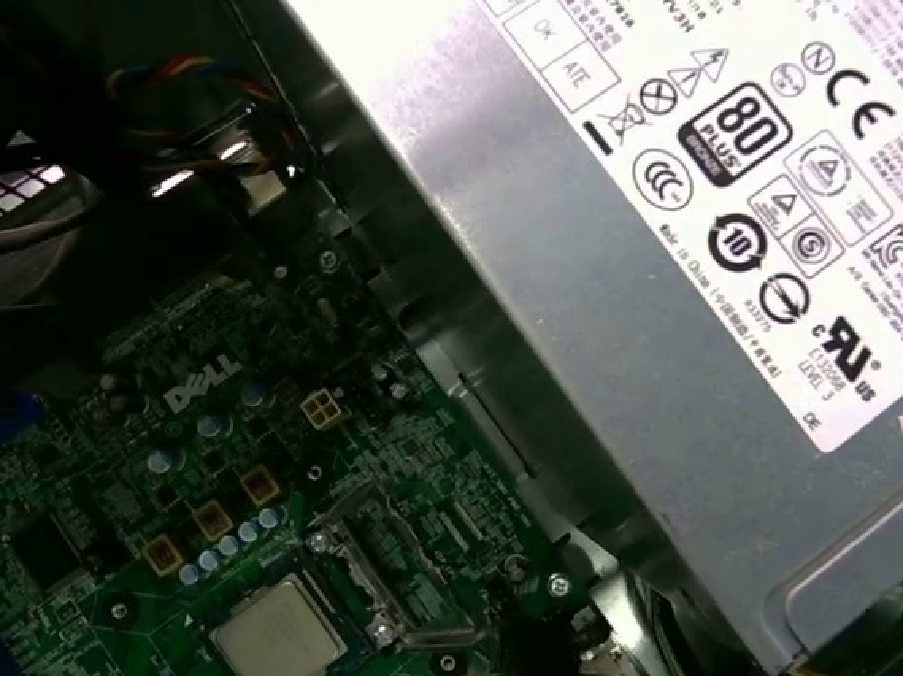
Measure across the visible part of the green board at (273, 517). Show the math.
Real size ≈ 15.8 cm
Endpoints: (27, 673), (449, 406)
Size in pixels = √((449 - 27)² + (673 - 406)²) = 499 px
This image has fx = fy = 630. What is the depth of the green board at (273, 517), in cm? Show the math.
Distance = focal length × real size / size in pixels = 630 × 15.8 / 499 = 19.9 cm
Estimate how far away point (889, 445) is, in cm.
7.0
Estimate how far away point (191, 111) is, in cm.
16.4
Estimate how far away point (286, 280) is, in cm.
21.1
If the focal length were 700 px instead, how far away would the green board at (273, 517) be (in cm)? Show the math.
Distance = focal length × real size / size in pixels = 700 × 15.8 / 499 = 22.2 cm
